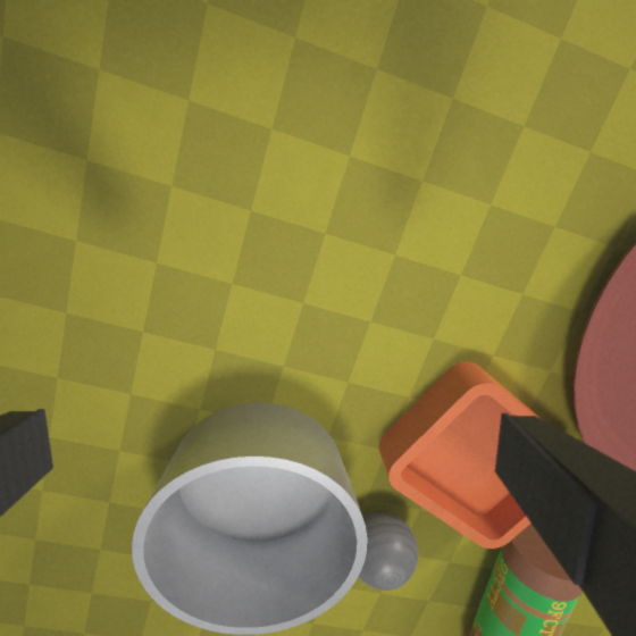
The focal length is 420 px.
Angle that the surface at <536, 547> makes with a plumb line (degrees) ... 0
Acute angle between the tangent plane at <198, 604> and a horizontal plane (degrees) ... 85
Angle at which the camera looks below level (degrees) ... 70
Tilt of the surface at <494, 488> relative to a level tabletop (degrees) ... 0
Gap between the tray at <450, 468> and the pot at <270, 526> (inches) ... 0.8
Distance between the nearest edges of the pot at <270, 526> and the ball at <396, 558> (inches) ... 0.4
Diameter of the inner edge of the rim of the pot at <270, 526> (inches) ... 3.8
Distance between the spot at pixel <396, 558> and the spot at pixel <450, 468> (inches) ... 2.2
